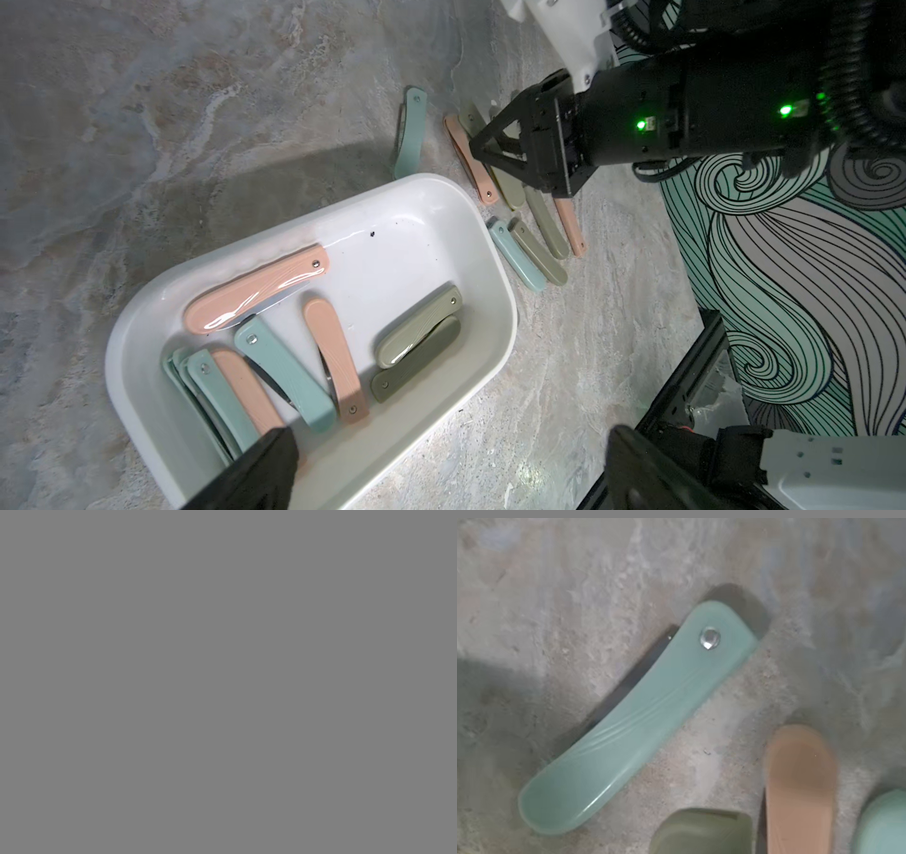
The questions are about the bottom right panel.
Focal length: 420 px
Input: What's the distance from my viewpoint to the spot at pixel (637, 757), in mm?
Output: ~142 mm.
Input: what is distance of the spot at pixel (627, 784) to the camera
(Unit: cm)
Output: ~14.8 cm.
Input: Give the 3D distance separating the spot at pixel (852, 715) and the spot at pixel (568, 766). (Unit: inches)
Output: ~3.8 in.
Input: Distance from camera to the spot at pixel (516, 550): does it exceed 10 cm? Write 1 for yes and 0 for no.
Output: 1
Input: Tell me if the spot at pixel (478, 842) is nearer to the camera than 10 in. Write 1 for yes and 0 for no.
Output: 1
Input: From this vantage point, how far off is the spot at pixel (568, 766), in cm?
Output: ~14.3 cm.
